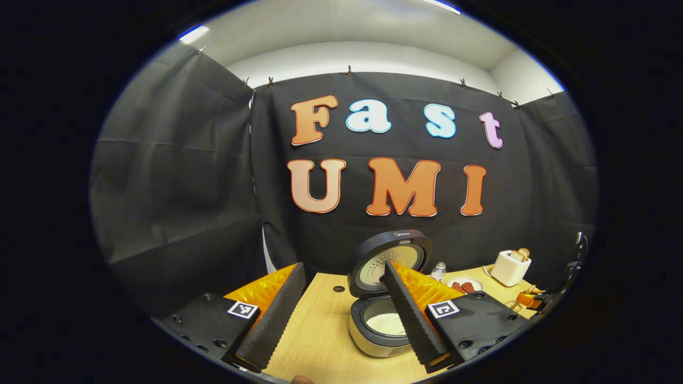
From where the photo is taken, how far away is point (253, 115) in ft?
2.863

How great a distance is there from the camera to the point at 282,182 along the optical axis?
95.0cm

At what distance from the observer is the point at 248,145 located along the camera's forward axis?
2.894 ft

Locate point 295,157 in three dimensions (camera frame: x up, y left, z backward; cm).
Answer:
(23.1, 25.6, -87.4)

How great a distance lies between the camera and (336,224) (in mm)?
874

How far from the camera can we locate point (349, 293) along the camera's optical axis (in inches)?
26.35

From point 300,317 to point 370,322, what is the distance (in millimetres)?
279

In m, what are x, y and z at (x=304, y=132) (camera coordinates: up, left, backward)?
(0.380, 0.207, -0.847)

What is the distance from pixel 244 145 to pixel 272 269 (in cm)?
92.4

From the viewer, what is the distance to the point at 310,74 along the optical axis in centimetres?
82.0

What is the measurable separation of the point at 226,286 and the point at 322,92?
50.75 inches

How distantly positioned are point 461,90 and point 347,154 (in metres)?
0.914

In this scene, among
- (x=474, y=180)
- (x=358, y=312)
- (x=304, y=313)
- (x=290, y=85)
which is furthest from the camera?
(x=290, y=85)

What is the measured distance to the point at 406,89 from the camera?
2.424ft

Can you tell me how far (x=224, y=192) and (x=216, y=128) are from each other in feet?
1.220

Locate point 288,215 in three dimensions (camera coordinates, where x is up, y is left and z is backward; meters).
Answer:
(-0.141, 0.328, -0.983)

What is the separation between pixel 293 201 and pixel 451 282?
38.90 inches

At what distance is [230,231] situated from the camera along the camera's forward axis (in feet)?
2.232

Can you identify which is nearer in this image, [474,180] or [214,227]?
[214,227]

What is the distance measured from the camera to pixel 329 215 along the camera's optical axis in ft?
2.875

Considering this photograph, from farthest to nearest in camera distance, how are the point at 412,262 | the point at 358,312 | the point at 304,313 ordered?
the point at 304,313 → the point at 412,262 → the point at 358,312

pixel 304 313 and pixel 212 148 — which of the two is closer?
pixel 304 313

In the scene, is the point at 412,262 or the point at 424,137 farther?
the point at 424,137
